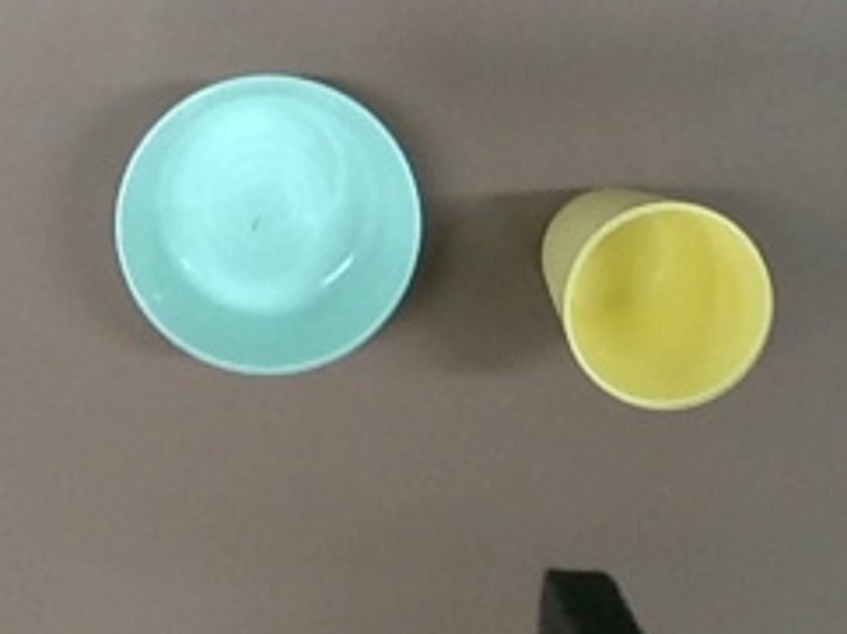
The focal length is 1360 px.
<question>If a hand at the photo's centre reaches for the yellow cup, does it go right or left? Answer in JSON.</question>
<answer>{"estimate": "right"}</answer>
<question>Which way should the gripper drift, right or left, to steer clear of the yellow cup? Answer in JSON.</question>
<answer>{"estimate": "left"}</answer>
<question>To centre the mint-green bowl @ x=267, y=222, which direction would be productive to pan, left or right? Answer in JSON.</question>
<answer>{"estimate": "left"}</answer>
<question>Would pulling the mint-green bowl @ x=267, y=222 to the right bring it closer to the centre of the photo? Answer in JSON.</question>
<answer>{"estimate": "yes"}</answer>
